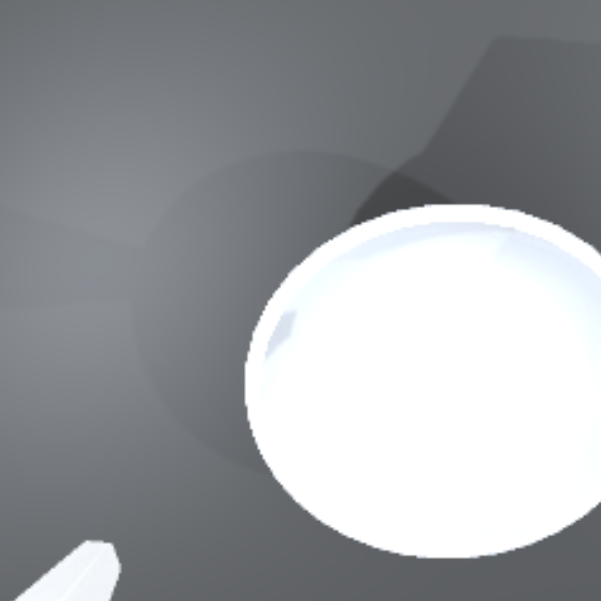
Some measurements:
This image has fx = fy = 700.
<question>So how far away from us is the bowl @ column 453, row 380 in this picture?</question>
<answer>15.3 cm</answer>
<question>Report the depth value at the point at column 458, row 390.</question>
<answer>15.4 cm</answer>
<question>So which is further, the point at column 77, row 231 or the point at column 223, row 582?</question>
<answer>The point at column 223, row 582</answer>
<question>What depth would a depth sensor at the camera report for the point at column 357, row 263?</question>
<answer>13.6 cm</answer>
